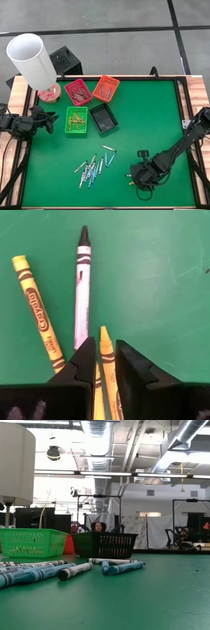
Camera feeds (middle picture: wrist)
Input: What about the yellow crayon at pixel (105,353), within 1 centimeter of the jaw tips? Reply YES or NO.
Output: NO
